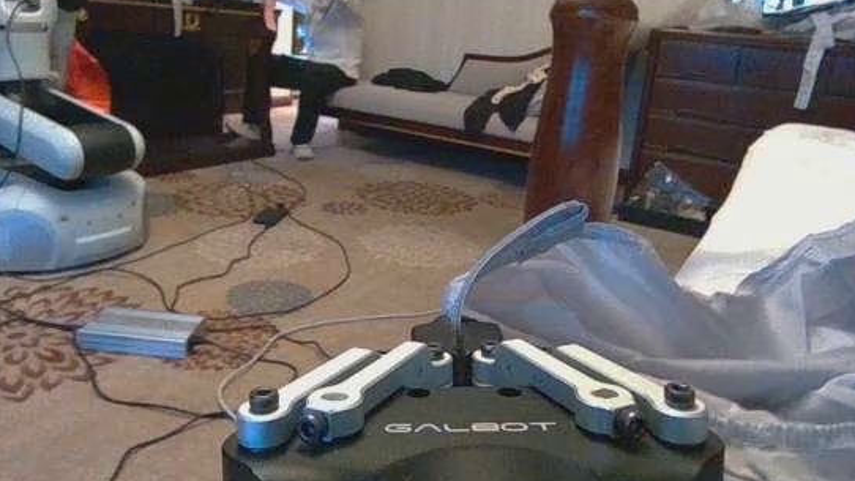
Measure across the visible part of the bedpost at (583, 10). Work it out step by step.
Real size ≈ 8.6 cm
Edges: (553, 7), (636, 17)
Size in the image = √((636 - 553)² + (17 - 7)²) = 84 px
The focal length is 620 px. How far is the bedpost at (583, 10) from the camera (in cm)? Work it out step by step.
Distance from the camera = focal length × real size / size in the image = 620 × 8.6 / 84 = 63.5 cm
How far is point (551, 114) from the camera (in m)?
0.670
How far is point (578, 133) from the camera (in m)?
0.657
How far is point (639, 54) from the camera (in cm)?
313.8
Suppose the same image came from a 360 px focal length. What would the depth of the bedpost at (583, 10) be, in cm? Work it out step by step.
Distance from the camera = focal length × real size / size in the image = 360 × 8.6 / 84 = 36.9 cm
